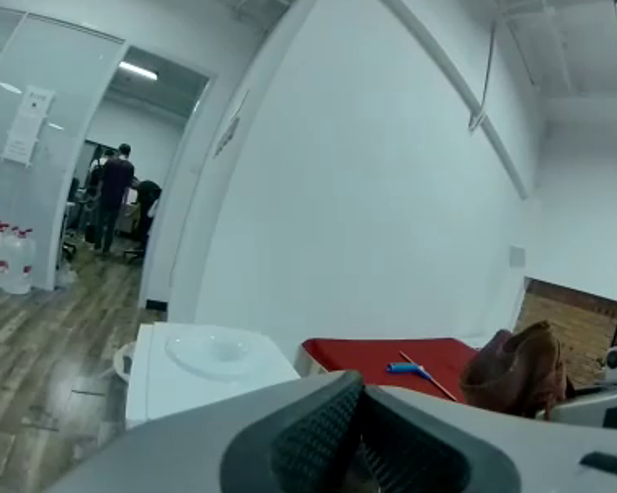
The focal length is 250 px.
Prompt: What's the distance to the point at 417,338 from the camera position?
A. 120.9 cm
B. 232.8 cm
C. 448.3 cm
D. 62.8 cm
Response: A

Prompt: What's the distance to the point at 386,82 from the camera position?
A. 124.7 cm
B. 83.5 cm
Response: B

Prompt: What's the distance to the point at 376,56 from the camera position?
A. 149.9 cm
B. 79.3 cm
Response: B

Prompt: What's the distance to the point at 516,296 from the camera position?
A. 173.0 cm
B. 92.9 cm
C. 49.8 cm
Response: A

